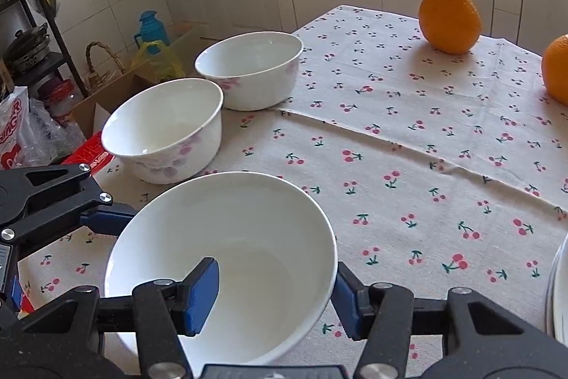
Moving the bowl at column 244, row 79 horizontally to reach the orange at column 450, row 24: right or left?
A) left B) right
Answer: B
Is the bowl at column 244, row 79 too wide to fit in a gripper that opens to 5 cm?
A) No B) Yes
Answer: B
